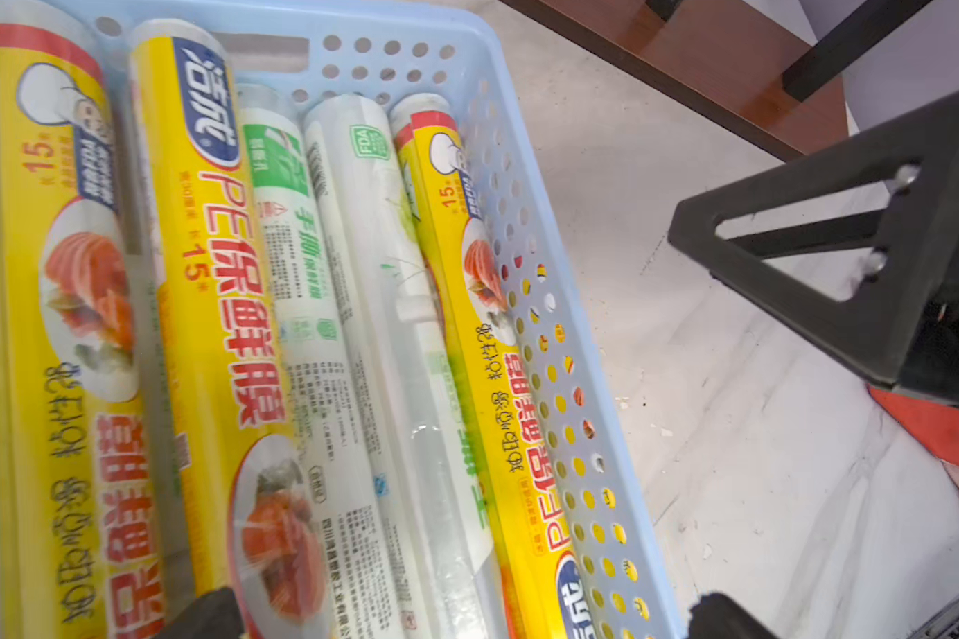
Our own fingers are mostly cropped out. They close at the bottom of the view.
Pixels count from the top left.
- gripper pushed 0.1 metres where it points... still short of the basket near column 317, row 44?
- yes
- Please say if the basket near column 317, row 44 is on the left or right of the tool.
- left
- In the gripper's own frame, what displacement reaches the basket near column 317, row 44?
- left by 0.074 metres, up by 0.111 metres and forward by 0.200 metres
